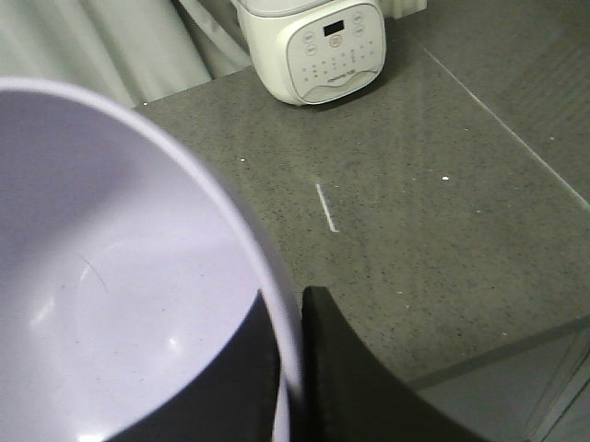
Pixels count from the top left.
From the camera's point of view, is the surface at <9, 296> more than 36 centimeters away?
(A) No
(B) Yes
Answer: A
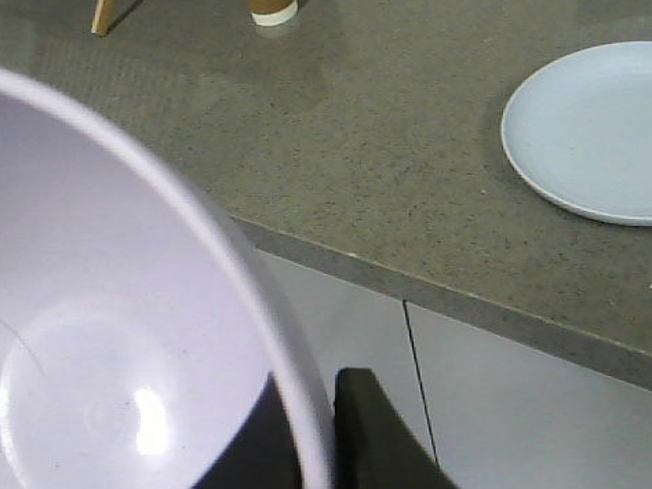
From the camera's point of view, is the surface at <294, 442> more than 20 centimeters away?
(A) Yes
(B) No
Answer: B
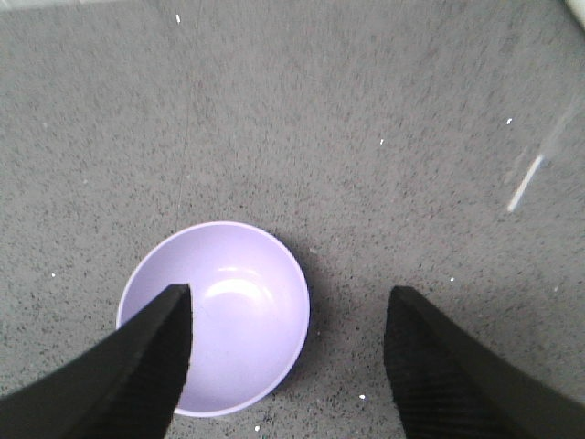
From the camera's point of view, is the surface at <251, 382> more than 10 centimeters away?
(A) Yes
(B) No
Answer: A
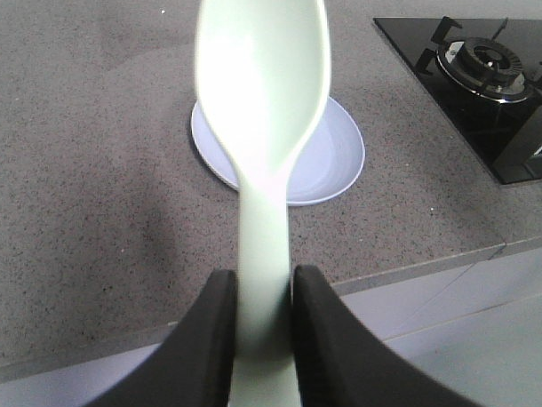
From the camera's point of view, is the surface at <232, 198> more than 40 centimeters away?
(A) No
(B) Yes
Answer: B
